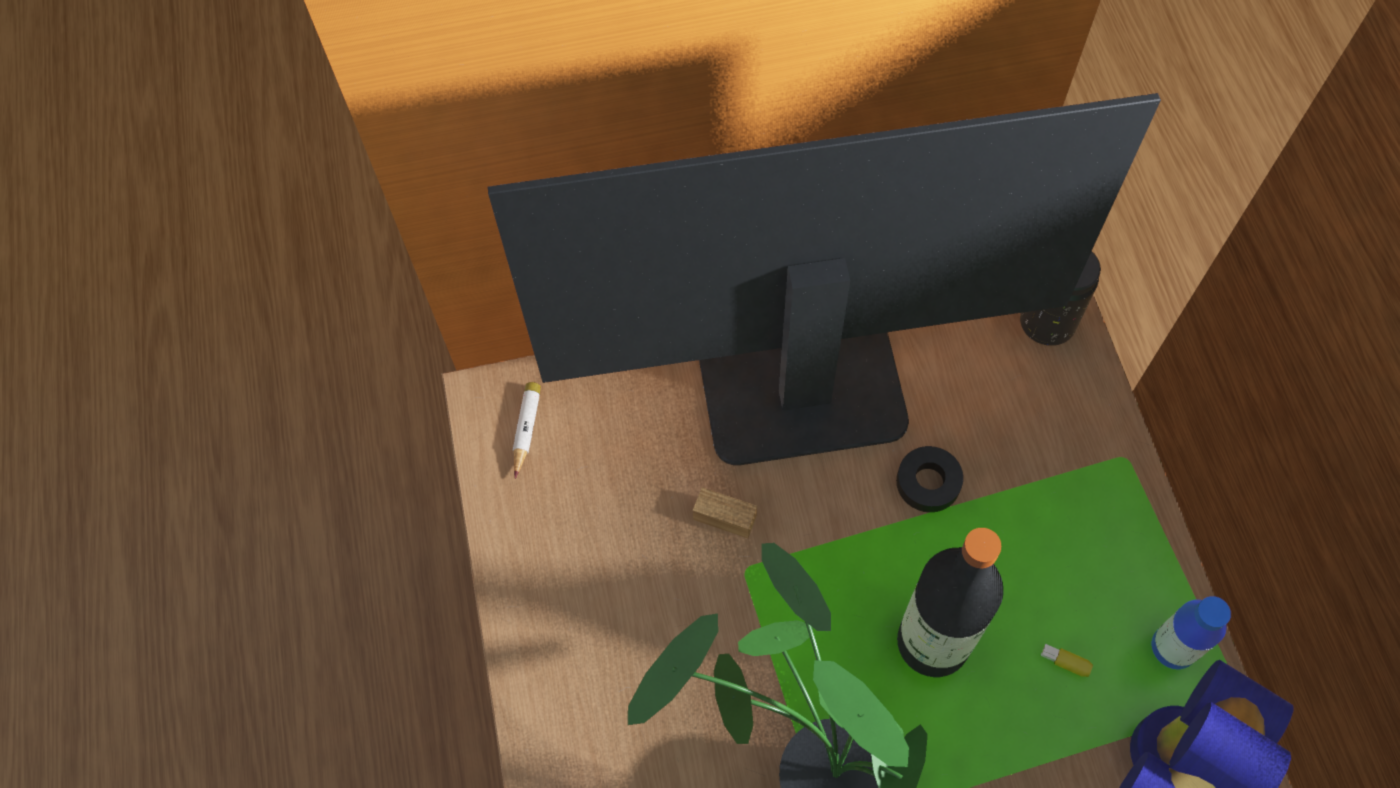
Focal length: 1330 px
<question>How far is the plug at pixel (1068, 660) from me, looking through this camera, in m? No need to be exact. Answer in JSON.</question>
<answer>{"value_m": 1.4}</answer>
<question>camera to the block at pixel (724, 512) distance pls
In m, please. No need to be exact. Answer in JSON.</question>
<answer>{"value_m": 1.4}</answer>
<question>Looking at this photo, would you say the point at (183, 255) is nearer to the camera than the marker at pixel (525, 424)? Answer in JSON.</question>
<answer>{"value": false}</answer>
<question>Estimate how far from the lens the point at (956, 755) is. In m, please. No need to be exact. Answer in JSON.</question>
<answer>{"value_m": 1.3}</answer>
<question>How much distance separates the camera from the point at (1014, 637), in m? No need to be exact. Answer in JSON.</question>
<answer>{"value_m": 1.4}</answer>
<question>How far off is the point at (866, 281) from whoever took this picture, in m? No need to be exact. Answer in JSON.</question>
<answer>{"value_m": 1.3}</answer>
